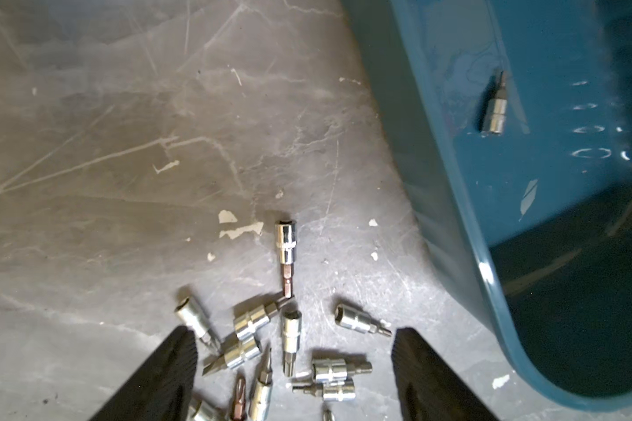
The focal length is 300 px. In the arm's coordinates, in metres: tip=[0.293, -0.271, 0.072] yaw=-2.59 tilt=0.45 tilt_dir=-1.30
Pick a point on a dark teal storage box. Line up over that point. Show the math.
Dark teal storage box: at (562, 213)
Where the gripper would land: (274, 269)
Offset right in the picture ≈ 0.176 m
Offset up in the picture ≈ 0.026 m
Picture right, in the arm's axes = (cos(yaw), sin(yaw)) = (cos(-2.59), sin(-2.59)) = (-0.852, -0.524)
Picture up, in the arm's axes = (-sin(yaw), cos(yaw)) = (0.524, -0.852)
Move = offset right × picture right + offset up × picture up = 0.176 × (-0.852, -0.524) + 0.026 × (0.524, -0.852) = (-0.136, -0.114) m
New position = tip + move = (0.293, -0.271) + (-0.136, -0.114) = (0.157, -0.385) m
Length of the move = √((-0.136)² + (-0.114)²) = 0.177 m
Already lined up (within 0.02 m)? 0.177 ≥ 0.02, so no
